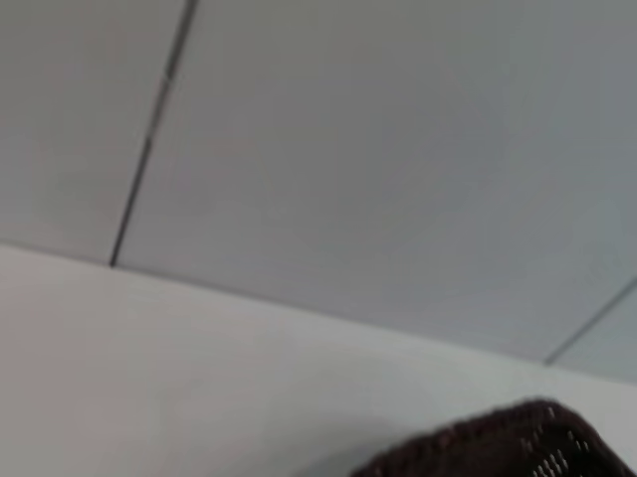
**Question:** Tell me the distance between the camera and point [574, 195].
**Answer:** 430 mm

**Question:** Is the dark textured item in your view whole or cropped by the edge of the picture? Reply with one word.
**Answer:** Cropped

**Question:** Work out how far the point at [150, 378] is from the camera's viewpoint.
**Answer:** 406 mm

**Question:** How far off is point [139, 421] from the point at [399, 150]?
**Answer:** 238 mm

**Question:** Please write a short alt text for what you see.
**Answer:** A blurry view of grey panels above a whitish surface, with a dark brown textured item at the bottom right.

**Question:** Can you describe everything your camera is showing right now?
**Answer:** The upper part of my view is filled with large, plain grey panels or tiles separated by thin dark seams, and below them is a smooth whitish surface. At the bottom right, part of a dark brown item with a textured, woven- or knitted-looking edge pokes into view. The picture is rather blurry, so I can't say for sure what that item is.

